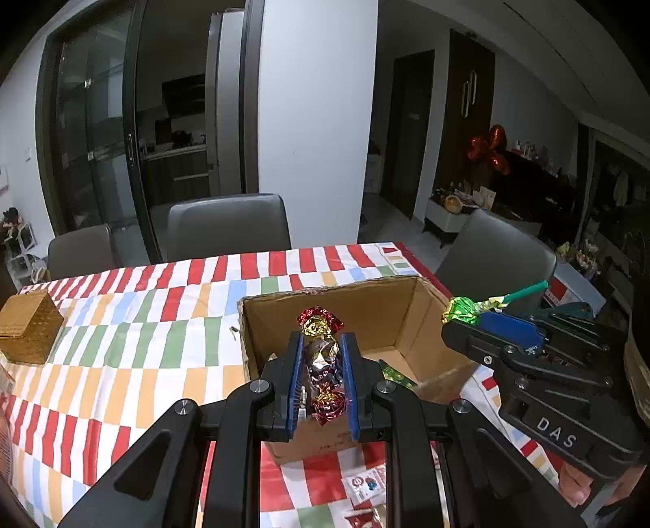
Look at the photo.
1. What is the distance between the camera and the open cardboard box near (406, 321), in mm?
353mm.
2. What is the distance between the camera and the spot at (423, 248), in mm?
2252mm.
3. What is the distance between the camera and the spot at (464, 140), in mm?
1953mm.
